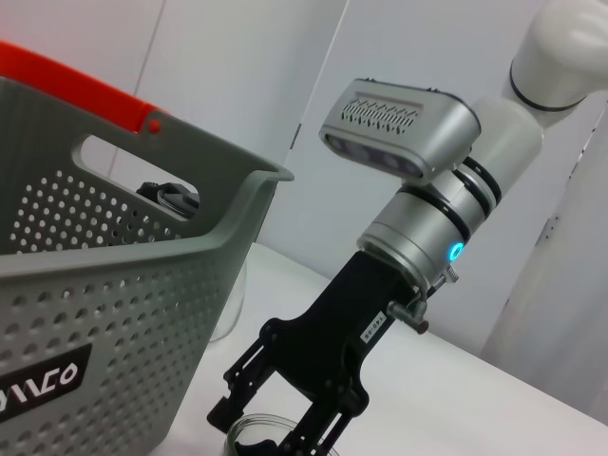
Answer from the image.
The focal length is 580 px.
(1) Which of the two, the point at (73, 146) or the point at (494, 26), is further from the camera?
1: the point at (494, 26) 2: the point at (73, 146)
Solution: 1
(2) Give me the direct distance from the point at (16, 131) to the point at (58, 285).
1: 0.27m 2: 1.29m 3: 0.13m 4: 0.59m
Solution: 1
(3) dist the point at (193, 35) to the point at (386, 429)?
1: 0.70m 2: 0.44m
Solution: 2
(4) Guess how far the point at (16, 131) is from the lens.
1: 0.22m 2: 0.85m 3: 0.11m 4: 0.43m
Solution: 4
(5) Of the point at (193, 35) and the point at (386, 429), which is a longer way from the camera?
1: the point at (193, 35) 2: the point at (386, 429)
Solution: 1
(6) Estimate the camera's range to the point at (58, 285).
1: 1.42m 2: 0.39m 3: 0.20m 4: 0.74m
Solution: 3
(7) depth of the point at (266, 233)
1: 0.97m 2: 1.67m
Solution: 1
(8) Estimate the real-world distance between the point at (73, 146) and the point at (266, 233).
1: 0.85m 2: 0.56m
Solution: 2
